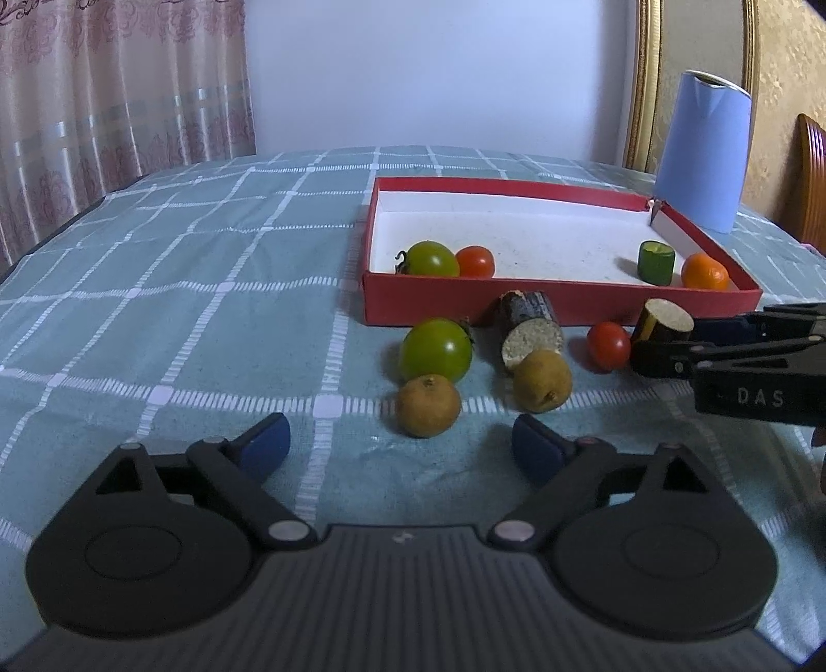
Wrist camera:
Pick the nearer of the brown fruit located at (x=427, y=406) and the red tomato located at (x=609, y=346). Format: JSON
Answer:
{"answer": "brown fruit"}
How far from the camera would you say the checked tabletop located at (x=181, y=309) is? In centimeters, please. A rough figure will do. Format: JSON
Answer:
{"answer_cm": 23}
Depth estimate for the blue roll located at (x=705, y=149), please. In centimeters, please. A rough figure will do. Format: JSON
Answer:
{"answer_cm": 37}
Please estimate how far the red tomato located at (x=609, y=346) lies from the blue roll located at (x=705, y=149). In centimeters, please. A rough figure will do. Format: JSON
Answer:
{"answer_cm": 45}
